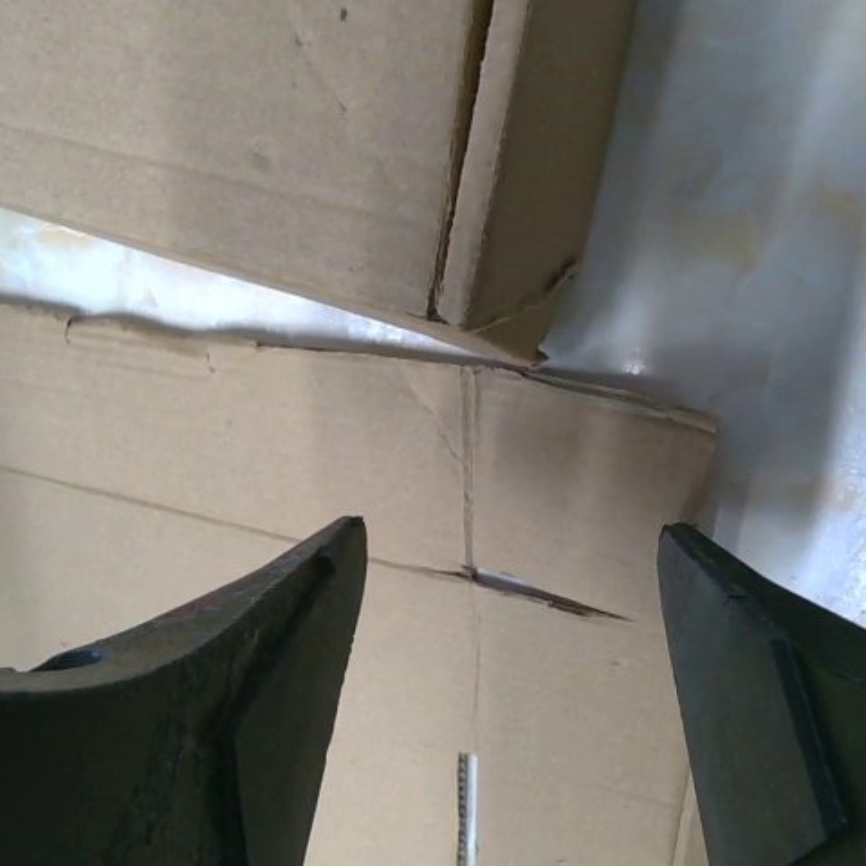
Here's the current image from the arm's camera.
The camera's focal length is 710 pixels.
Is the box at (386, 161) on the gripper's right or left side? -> left
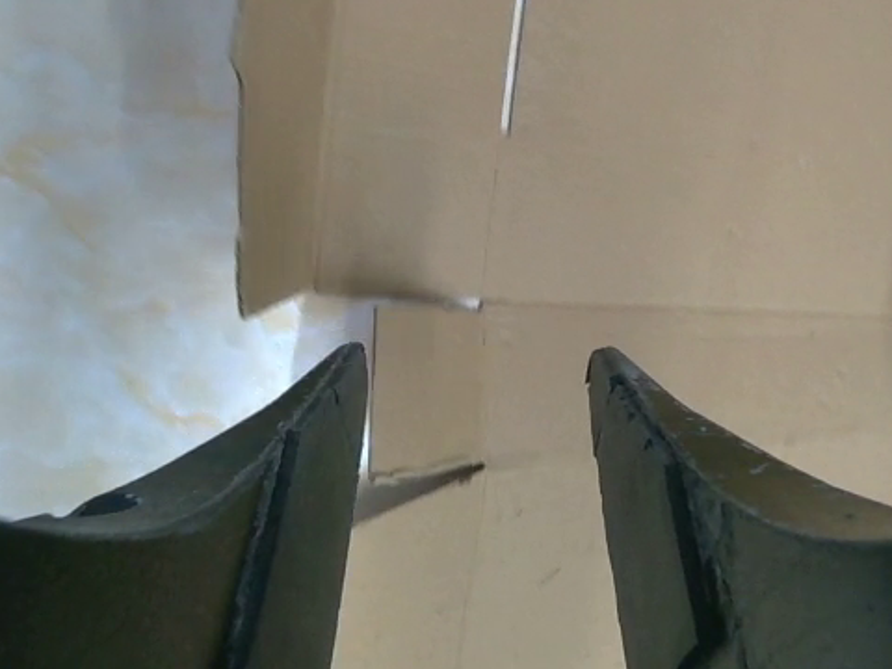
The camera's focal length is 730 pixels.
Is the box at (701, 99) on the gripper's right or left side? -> right
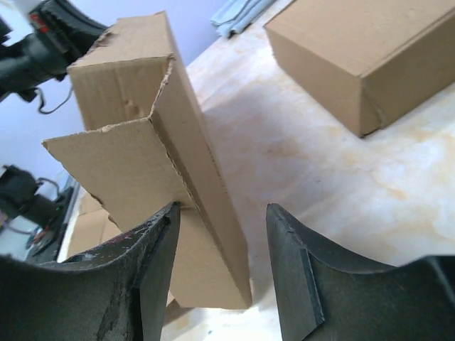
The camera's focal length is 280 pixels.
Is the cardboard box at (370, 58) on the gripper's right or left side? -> right
